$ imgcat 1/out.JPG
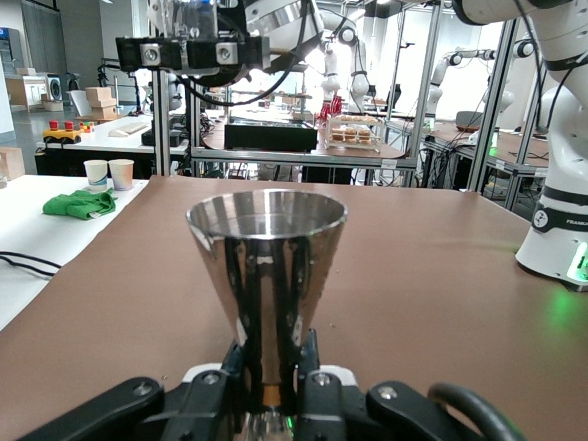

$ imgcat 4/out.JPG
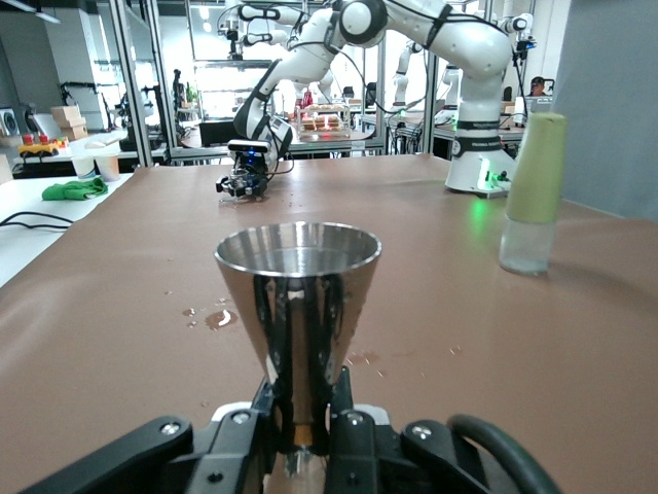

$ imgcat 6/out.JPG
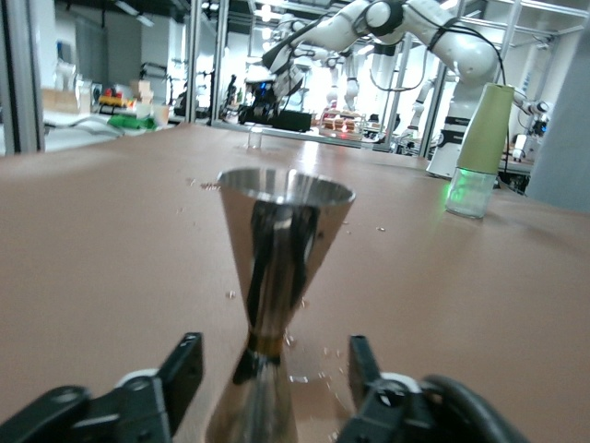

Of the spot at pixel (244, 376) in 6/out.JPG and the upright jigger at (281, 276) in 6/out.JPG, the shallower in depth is the upright jigger at (281, 276) in 6/out.JPG.
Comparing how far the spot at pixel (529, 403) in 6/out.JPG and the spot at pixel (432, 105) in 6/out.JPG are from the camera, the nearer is the spot at pixel (529, 403) in 6/out.JPG.
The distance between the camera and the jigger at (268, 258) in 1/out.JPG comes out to 4 in.
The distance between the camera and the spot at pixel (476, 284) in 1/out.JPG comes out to 30 in.
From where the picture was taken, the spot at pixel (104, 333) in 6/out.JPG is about 8 in away.
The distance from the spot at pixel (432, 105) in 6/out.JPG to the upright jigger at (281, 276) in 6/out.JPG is 73 in.
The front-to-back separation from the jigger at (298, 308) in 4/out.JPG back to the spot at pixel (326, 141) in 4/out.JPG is 85 in.
